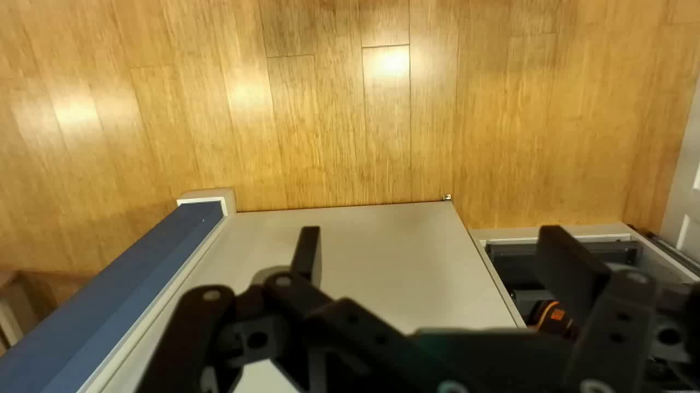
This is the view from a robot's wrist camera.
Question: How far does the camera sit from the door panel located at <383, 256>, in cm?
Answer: 100.7cm

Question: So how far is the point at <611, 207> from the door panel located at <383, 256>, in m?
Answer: 0.812m

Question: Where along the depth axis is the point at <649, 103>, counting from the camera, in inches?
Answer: 45.3in

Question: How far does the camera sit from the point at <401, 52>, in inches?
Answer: 44.1in

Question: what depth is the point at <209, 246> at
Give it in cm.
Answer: 111.4cm

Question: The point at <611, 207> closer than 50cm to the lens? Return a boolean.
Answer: False

